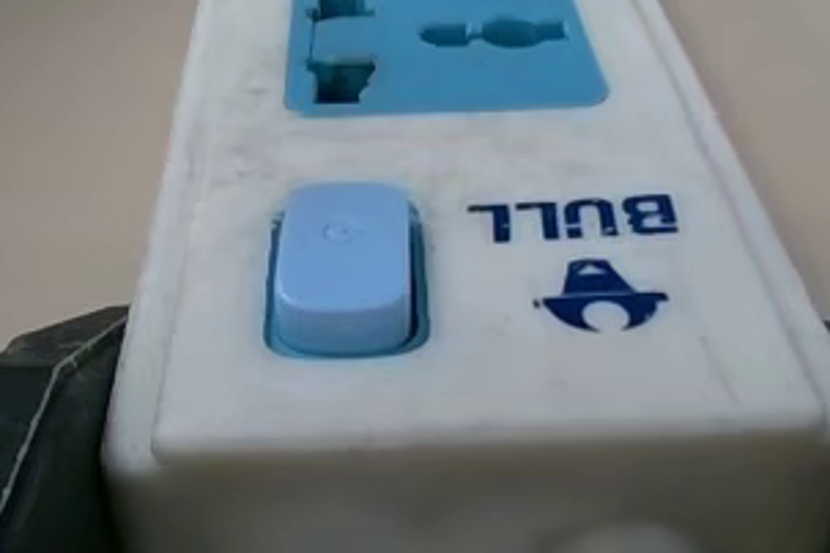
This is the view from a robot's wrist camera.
- When carrying the blue switch at (346, 272) past obstacles, does the arm need less clearance than with the power strip at (480, 357)?
(1) yes
(2) no
- (1)
- If a claw at its widest opening fit the power strip at (480, 357) with no room to spare, could it pick up the blue switch at (346, 272)?
(1) no
(2) yes
- (2)
